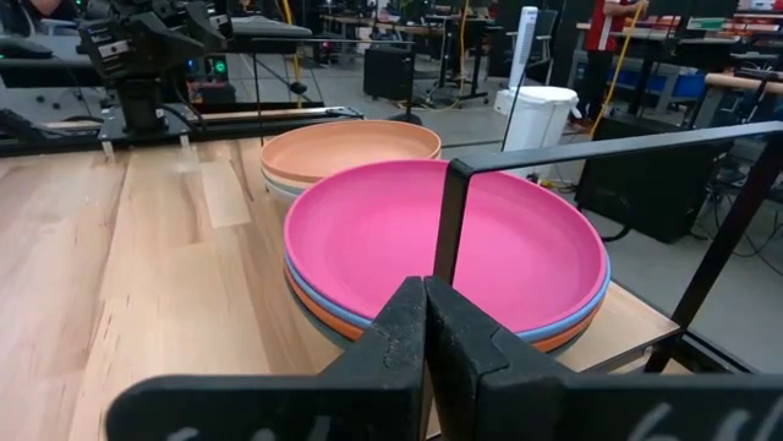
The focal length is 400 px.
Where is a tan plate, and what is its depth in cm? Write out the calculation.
Position in the image: (322, 148)
Edge pixels: (263, 164), (430, 130)
Size in the image = sqrt((430 - 263)**2 + (164 - 130)**2) = 170 px
Physical size ~ 18.5 cm
Depth = focal length * physical size / size in the image = 400 * 18.5 / 170 = 43.5 cm
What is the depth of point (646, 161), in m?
2.230
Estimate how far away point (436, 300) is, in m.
0.089
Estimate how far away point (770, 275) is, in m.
2.010
